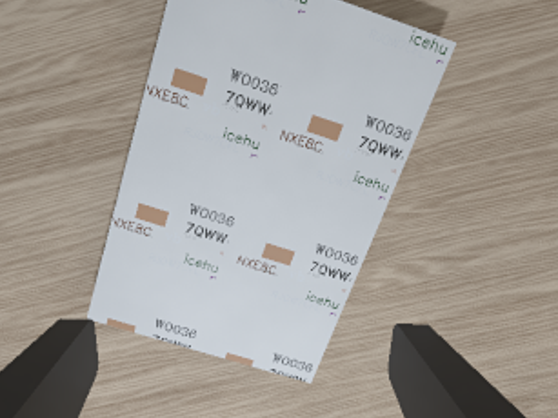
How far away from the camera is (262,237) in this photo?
0.264 metres

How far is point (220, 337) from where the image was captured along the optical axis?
0.917 feet

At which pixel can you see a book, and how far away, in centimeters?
(260, 164), 25.3 centimeters

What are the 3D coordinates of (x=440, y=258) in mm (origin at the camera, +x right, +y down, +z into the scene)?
(109, 34, 305)

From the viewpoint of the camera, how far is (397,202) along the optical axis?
11.52 inches

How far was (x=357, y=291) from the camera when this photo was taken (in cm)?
30.7

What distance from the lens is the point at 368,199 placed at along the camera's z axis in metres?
0.263

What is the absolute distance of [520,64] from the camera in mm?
276

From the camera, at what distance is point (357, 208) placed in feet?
0.866

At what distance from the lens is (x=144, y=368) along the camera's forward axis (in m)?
0.311
